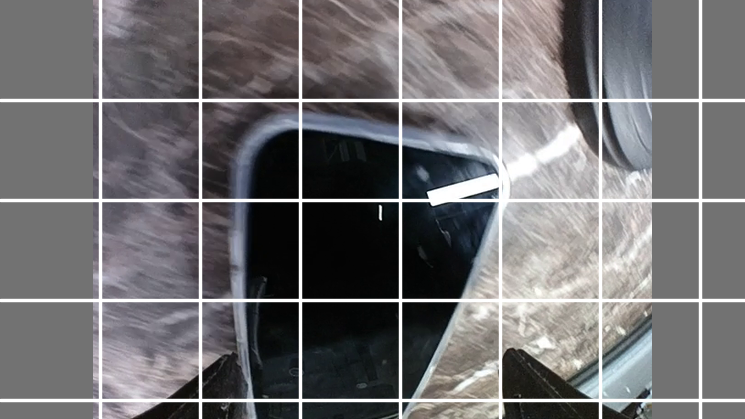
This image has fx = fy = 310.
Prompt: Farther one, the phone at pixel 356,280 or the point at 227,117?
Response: the phone at pixel 356,280

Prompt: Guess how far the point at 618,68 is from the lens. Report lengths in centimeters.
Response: around 7.6cm

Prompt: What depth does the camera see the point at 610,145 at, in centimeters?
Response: around 9.3cm

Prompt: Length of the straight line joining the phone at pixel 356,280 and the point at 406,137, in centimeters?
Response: around 4.6cm

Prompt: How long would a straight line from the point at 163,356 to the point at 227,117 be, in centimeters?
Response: around 9.6cm

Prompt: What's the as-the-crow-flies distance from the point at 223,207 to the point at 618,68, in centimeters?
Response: around 13.4cm

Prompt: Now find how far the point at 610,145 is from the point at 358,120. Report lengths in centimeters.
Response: around 9.4cm

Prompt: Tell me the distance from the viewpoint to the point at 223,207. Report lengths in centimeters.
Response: around 8.0cm

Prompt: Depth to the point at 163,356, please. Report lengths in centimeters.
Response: around 9.5cm

